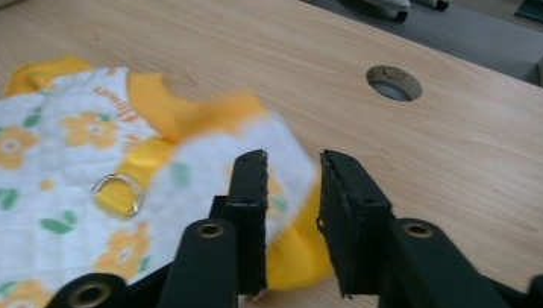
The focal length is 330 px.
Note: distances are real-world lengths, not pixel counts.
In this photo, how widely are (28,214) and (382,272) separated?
0.525 feet

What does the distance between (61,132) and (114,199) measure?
5.3 cm

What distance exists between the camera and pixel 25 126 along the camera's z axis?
7.02 inches

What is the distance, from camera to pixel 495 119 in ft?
0.89

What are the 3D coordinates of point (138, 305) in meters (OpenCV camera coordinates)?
(-0.025, 0.029, 0.061)

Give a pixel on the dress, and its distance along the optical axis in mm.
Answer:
(96, 181), 166 mm

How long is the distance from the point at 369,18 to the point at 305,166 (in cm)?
155.8

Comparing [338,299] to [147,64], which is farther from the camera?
[147,64]

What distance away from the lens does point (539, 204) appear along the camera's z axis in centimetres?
21.9

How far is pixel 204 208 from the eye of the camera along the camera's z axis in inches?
5.29

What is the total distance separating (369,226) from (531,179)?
0.736 feet

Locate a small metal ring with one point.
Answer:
(117, 191)

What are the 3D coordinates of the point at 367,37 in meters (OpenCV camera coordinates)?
(0.096, -0.116, 0.330)

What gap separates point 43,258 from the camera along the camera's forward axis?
14.1 cm

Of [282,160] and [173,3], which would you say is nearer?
[282,160]

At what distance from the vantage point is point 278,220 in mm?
135

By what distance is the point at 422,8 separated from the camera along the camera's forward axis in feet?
5.47

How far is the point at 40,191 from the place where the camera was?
0.16 metres

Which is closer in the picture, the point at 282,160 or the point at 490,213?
the point at 282,160
